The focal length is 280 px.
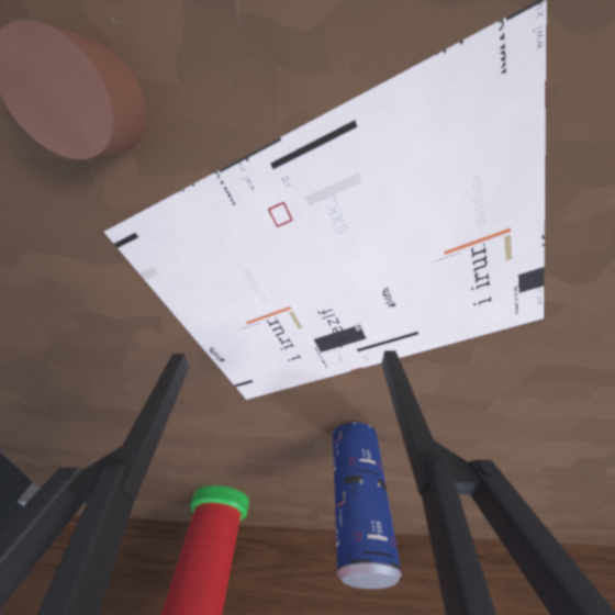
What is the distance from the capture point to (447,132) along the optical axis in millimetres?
170

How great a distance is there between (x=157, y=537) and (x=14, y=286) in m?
0.502

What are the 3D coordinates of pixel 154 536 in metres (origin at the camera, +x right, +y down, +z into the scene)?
(-0.274, 0.410, 0.506)

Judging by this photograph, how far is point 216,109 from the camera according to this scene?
16.9 centimetres

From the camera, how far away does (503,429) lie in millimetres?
331

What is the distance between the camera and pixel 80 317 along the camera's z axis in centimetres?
26.3

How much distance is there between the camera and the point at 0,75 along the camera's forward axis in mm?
137

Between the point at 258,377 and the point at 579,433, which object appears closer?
the point at 258,377

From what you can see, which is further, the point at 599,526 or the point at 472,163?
the point at 599,526

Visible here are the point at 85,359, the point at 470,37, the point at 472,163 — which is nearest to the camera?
the point at 470,37

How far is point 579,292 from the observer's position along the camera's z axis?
0.745ft

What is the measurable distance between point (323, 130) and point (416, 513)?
0.561 metres

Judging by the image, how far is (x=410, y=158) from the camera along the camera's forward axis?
179mm

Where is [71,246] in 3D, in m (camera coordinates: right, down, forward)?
(-0.186, -0.048, 0.223)

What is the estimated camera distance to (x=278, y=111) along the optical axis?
0.168 metres

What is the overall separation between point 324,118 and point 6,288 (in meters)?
0.301

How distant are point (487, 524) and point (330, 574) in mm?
277
